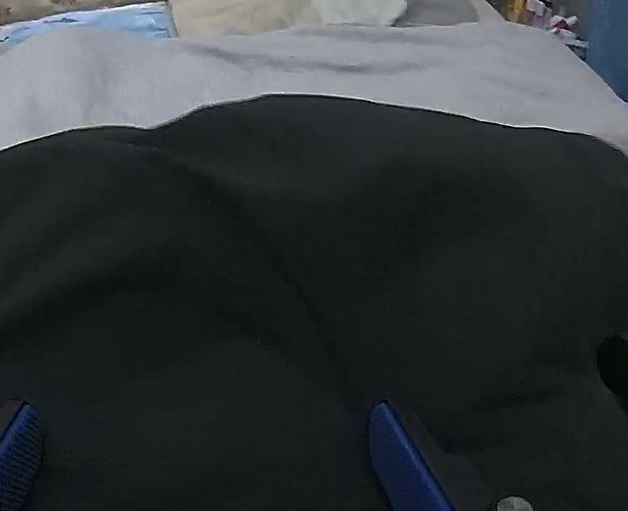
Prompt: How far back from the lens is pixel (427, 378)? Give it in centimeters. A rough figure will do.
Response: 14 centimeters

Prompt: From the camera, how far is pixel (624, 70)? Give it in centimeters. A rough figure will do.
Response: 93 centimeters

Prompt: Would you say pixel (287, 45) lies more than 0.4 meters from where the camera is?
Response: yes

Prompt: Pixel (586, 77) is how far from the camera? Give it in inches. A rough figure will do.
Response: 31 inches

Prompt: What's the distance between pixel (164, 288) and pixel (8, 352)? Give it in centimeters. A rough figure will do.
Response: 5 centimeters

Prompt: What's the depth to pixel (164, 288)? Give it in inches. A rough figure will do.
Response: 5 inches

